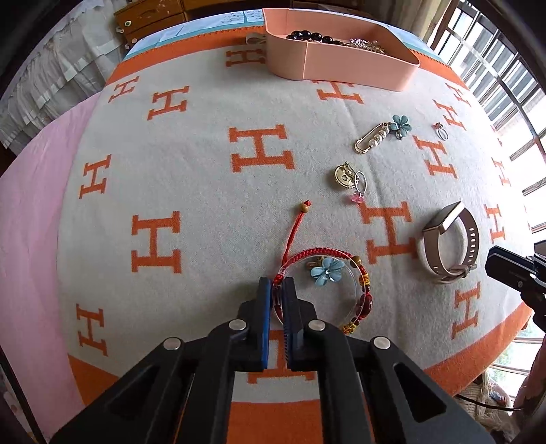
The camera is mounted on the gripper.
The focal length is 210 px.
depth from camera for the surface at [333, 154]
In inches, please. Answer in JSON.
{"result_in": 5.9}

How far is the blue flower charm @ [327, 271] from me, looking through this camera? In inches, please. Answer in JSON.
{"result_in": 4.9}

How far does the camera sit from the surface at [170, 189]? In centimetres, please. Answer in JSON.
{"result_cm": 14.6}

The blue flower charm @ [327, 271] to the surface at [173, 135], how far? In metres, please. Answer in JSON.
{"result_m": 0.167}

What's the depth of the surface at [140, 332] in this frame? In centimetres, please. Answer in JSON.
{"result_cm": 12.3}

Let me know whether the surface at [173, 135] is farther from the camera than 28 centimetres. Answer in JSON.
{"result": false}

